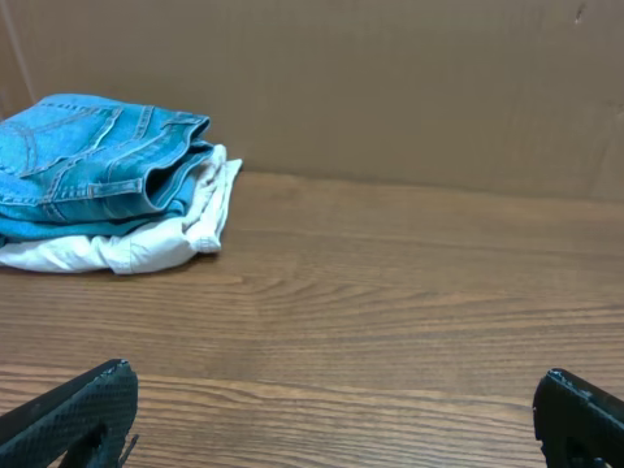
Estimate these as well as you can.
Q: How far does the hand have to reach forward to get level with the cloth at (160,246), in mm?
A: 262
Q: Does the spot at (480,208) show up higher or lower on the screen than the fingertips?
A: higher
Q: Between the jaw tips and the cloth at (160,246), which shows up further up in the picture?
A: the cloth at (160,246)
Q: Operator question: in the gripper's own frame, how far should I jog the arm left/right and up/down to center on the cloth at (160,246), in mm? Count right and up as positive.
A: -160, -102
